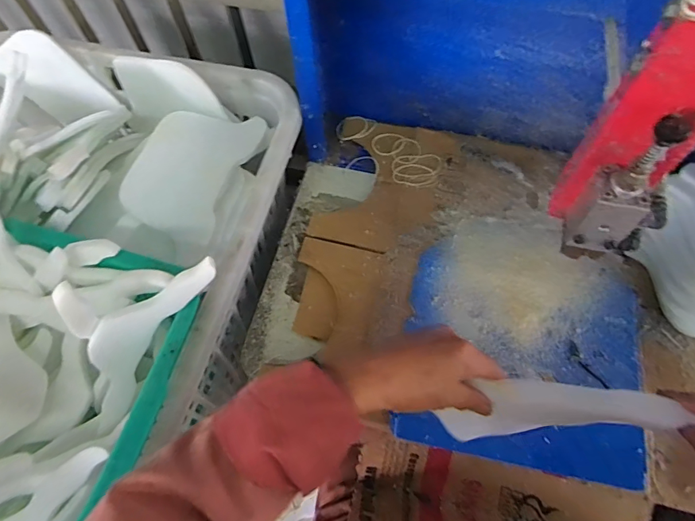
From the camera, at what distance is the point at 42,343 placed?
1.715 ft

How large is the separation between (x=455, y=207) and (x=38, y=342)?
58.6 cm

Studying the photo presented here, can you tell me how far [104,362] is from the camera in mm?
470

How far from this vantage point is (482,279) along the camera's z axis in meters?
0.621

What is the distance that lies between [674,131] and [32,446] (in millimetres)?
662

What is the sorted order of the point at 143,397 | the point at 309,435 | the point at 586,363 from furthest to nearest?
the point at 586,363 > the point at 143,397 > the point at 309,435

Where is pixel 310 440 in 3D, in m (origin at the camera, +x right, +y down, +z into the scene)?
(-0.027, 0.131, 0.323)

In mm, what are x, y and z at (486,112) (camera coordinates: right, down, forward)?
(218, -233, 698)

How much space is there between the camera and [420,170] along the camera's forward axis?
71.4 cm

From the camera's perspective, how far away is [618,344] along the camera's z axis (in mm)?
583

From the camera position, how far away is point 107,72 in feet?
2.405

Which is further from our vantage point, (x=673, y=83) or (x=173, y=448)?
(x=173, y=448)

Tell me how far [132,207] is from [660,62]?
58.4 centimetres

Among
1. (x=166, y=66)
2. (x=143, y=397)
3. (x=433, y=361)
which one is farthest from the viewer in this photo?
(x=166, y=66)

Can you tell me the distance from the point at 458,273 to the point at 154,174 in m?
0.446

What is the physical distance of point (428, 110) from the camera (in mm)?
721

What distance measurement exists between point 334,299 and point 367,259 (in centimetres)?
7.9

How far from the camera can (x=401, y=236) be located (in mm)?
662

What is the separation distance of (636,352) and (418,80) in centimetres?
48.3

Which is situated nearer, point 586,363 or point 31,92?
point 586,363

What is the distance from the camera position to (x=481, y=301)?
0.609m

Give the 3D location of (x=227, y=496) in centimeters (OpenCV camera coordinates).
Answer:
(-8.1, 15.9, 29.8)

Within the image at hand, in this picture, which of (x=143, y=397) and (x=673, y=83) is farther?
(x=143, y=397)
